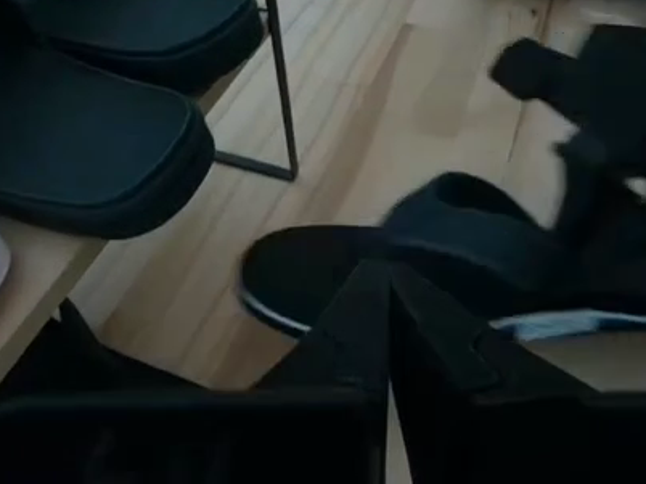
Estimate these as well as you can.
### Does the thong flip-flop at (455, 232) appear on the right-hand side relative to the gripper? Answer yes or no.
yes

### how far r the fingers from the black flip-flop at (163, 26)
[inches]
8.5

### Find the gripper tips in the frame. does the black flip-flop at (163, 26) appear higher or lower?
higher

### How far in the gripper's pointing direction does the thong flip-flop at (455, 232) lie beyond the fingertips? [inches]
5.8

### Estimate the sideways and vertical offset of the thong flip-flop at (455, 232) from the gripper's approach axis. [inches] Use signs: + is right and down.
(2.0, 2.0)

